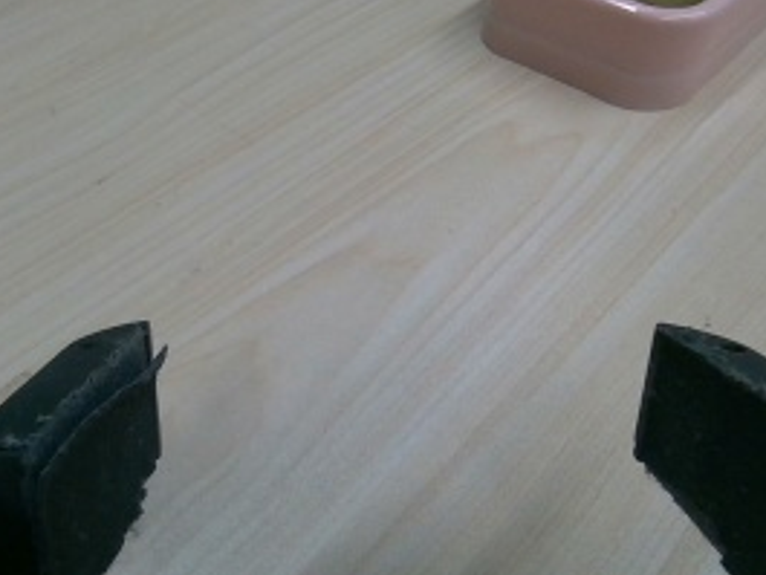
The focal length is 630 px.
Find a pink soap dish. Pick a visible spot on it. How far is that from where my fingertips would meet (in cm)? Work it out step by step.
Where the fingertips would meet: at (397, 359), depth: about 11.4 cm
Pink soap dish: at (634, 50), depth: about 21.0 cm
Forward = object depth - fingertip depth = 21.0 - 11.4 = 9.6 cm
Right of the fingertips: about 8.8 cm
Down from the fingertips: about -9.8 cm
Total distance = sqrt(forward^2 + right^2 + down^2) = sqrt(9.6^2 + 8.8^2 + (-9.8)^2) = 16.3 cm
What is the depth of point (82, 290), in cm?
19.2
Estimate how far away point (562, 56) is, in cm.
22.6
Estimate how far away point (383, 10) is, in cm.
27.3
